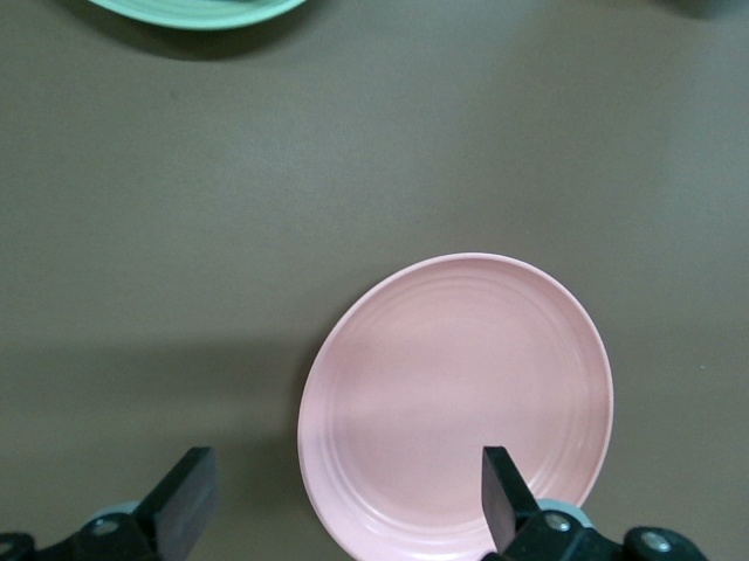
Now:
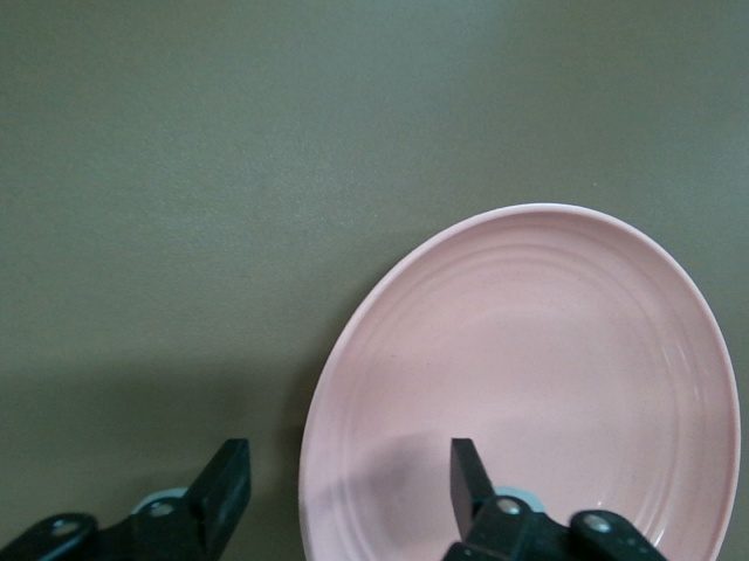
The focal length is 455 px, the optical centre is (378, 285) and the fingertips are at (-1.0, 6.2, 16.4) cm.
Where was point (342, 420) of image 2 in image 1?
[330, 386]
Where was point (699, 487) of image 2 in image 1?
[581, 453]
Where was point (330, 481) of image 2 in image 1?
[320, 432]
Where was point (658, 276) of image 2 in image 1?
[563, 306]
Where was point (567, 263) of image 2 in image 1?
[499, 291]
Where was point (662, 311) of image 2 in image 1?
[567, 330]
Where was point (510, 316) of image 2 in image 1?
[455, 325]
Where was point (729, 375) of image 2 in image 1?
[608, 379]
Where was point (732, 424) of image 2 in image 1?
[607, 411]
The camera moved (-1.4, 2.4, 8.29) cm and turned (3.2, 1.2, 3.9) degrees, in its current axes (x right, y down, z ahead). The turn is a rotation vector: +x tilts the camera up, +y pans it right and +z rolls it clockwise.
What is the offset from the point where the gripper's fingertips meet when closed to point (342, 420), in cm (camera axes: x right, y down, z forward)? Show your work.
Same point in image 1: (330, 386)
Lens distortion: small
With the camera's turn undone = (330, 386) rotated by (-3.2, -1.2, -3.9) degrees = (328, 417)
Disparity in x = 328 − 342 = -14 px
Pixels from centre = 328 − 378 = -50 px
Depth = (focal length × move right − pixels from centre × move ahead) / disparity = (455 × (-1.4) − (-50) × 8.29) / (-14) = (-637 − (-414.5)) / (-14) = -222.5 / (-14) = 15.9 cm
Right of the camera = (x − centre x) × depth / focal length = (342 − 378) × 15.9 / 455 = -1.3 cm
Down from the camera = (y − centre y) × depth / focal length = (420 − 285) × 15.9 / 455 = 4.7 cm
From the fingertips = (right, down, depth) − fingertips = (-1.3, 4.7, 15.9) − (-1.0, 6.2, 16.4) = (-0.3, -1.5, -0.5) cm
Between the fingers? maybe
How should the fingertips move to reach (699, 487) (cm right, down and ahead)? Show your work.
Same point in image 1: (581, 453)
Lens distortion: small
With the camera's turn undone = (581, 453) rotated by (-3.2, -1.2, -3.9) degrees = (586, 467)
Disparity in x = 586 − 699 = -113 px
Pixels from centre = 586 − 378 = 208 px
Depth = (focal length × move right − pixels from centre × move ahead) / disparity = (455 × (-1.4) − 208 × 8.29) / (-113) = (-637 − 1724.32) / (-113) = -2361.32 / (-113) = 20.9 cm
Right of the camera ≈ 14.9 cm
Down from the camera ≈ 9.4 cm
From the fingertips = (right, down, depth) − fingertips = (14.9, 9.4, 20.9) − (-1.0, 6.2, 16.4) = (15.9, 3.2, 4.5) cm
Between the fingers? no
